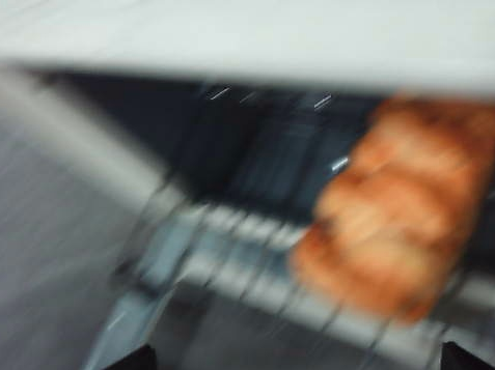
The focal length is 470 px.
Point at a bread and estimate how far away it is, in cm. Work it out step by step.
Position in the image: (404, 207)
Edges: (350, 307), (450, 100)
Size in the image = √((450 - 350)² + (307 - 100)²) = 230 px
Physical size ≈ 8.5 cm
Distance = focal length × physical size / size in the image = 470 × 8.5 / 230 = 17.4 cm
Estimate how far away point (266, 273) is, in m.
0.316
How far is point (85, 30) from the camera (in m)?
0.137
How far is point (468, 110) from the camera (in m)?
0.173
